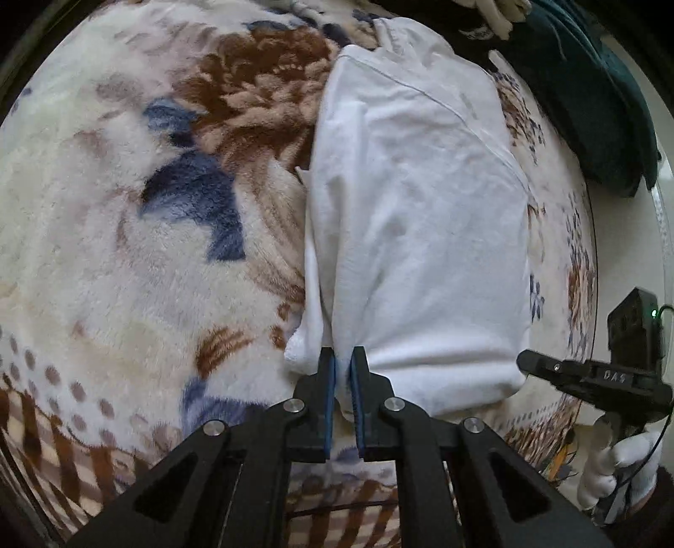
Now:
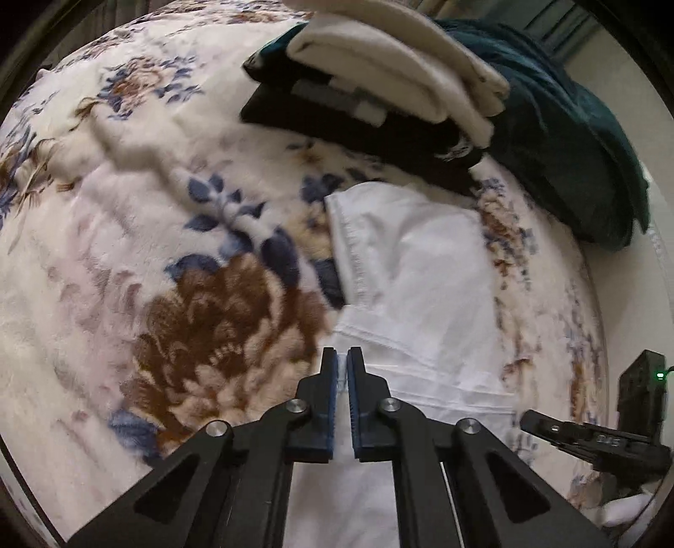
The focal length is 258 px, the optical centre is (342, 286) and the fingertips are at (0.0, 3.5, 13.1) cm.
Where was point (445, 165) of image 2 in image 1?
[468, 43]
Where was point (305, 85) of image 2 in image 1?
out of view
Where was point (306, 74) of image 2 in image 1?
out of view
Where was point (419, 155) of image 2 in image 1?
[446, 32]
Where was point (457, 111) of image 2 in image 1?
[482, 2]
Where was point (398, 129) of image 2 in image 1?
[432, 15]
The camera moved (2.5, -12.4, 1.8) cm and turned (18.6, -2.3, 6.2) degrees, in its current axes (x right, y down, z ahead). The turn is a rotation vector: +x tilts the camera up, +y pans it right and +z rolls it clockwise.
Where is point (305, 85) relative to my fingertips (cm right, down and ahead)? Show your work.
Match in image 1: out of view, so can't triangulate
Depth ≈ 18.5 cm
Right of the camera ≈ -3.5 cm
Down from the camera ≈ -18.9 cm
Offset = (right, down, depth) - fingertips = (-3.5, -18.9, 18.5) - (0.0, 3.5, 13.1) = (-3.5, -22.4, 5.4) cm
Between the fingers? no
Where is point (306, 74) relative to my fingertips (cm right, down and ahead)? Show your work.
Match in image 1: out of view, so can't triangulate
Depth ≈ 17.9 cm
Right of the camera ≈ -3.4 cm
Down from the camera ≈ -19.9 cm
Offset = (right, down, depth) - fingertips = (-3.4, -19.9, 17.9) - (0.0, 3.5, 13.1) = (-3.4, -23.4, 4.8) cm
Between the fingers? no
